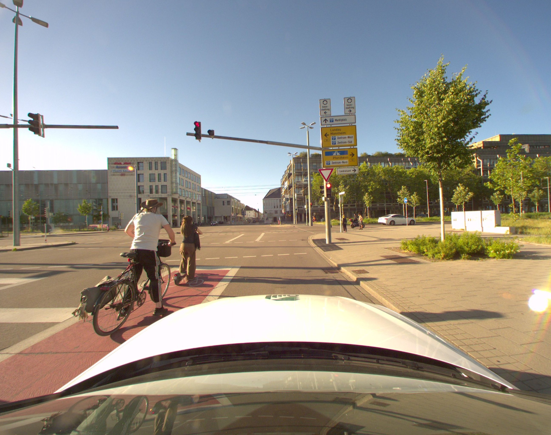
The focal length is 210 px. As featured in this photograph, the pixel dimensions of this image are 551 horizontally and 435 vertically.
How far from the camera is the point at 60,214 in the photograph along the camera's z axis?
55.9 meters

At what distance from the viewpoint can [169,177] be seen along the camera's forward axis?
61.9 m

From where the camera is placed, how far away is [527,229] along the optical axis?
1254 centimetres

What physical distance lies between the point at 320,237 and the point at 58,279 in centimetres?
1230

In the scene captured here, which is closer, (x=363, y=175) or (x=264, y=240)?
(x=264, y=240)

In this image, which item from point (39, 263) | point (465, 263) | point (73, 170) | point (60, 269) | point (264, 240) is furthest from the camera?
point (73, 170)

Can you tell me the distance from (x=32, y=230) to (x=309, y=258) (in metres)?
59.0

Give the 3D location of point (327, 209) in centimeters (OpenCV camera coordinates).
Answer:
(1540, -202, 6636)

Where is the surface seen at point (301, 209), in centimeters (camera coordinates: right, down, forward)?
(698, -203, 6580)

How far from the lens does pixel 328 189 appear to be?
57.9 m

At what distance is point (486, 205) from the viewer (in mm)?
68510

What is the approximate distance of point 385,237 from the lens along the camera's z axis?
1270 cm

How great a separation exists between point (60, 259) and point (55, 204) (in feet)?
248

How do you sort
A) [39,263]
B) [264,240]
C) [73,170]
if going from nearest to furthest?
[39,263] < [264,240] < [73,170]

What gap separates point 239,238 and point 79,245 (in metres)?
9.70

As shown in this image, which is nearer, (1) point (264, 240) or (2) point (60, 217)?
(1) point (264, 240)

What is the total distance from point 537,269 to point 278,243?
30.3ft

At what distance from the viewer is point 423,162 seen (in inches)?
305

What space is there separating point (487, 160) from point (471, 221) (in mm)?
81626

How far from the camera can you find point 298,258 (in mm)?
7493

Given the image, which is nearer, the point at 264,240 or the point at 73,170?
the point at 264,240

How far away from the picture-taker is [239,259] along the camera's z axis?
298 inches

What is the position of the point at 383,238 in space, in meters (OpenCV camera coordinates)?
(6.04, 1.29, 11.95)
